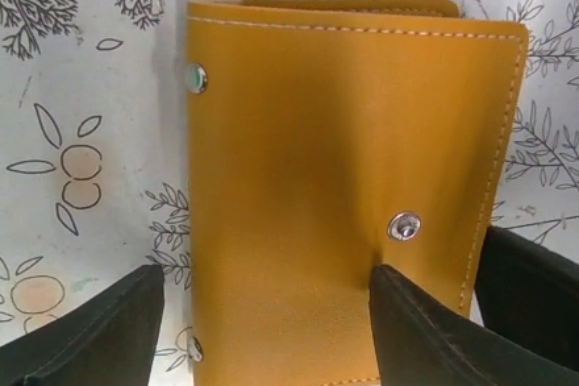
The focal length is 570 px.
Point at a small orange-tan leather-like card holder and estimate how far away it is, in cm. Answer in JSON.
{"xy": [354, 92], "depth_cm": 12.5}
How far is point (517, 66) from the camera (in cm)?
13.6
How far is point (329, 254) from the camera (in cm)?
14.2
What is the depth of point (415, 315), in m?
0.11
